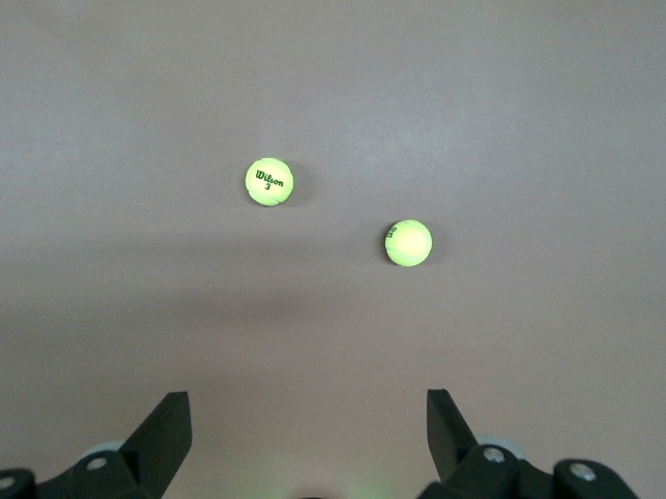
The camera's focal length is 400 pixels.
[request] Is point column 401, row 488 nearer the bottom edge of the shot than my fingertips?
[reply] Yes
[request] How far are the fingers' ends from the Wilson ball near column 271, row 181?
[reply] Around 43.4 cm
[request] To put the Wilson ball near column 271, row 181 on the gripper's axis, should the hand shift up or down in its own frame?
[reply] Up
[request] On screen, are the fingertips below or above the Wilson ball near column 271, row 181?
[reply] Below
